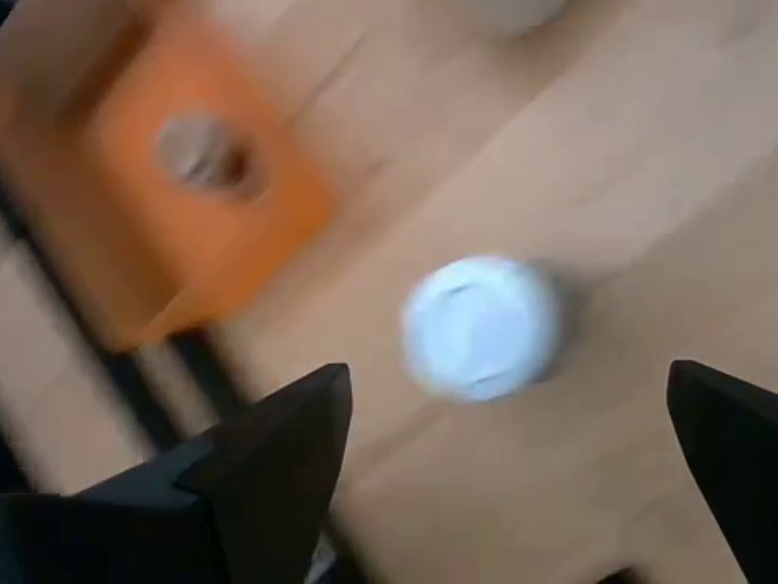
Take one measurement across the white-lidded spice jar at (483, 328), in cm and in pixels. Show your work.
Actual size ≈ 4.6 cm
Endpoints: (483, 255), (483, 401)
Apparent size = 401 − 255 = 146 px
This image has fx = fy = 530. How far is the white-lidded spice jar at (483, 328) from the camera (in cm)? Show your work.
Distance = focal length × actual size ÷ apparent size = 530 × 4.6 ÷ 146 = 16.7 cm
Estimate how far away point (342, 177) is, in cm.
29.3
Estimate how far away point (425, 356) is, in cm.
17.1
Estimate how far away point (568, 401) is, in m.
0.26
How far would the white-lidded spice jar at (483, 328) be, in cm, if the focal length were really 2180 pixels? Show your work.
Distance = focal length × actual size ÷ apparent size = 2180 × 4.6 ÷ 146 = 68.7 cm
